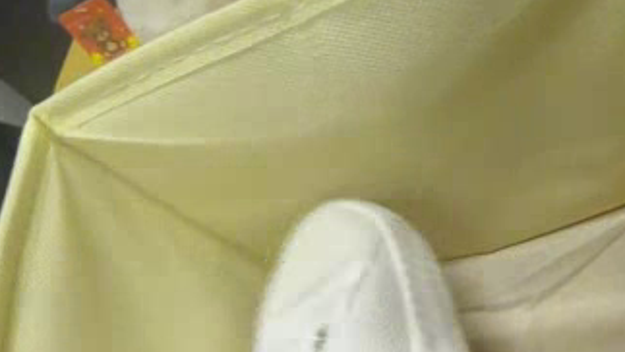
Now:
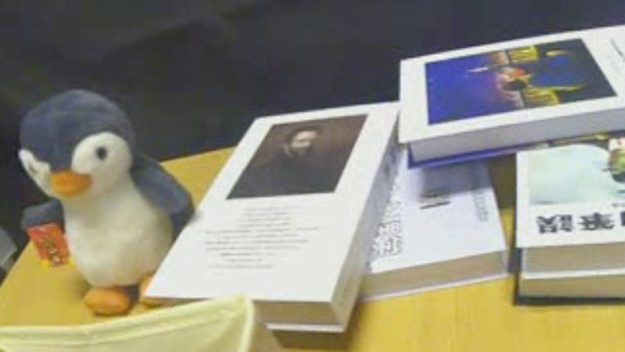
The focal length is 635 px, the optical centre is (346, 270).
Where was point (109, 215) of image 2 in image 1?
out of view
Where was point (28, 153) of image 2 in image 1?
out of view
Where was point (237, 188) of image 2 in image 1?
out of view
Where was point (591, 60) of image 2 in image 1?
out of view
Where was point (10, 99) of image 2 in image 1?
out of view
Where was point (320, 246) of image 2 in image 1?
out of view
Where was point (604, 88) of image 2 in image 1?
out of view
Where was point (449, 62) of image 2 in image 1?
out of view
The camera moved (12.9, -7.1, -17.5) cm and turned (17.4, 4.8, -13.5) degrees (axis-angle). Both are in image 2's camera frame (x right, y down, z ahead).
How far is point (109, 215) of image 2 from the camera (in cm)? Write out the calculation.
Same point in image 1: out of view, so can't triangulate
Depth by eye ≈ 52.5 cm
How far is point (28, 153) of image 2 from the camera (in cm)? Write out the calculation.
Same point in image 1: out of view, so can't triangulate
Depth by eye ≈ 48.3 cm
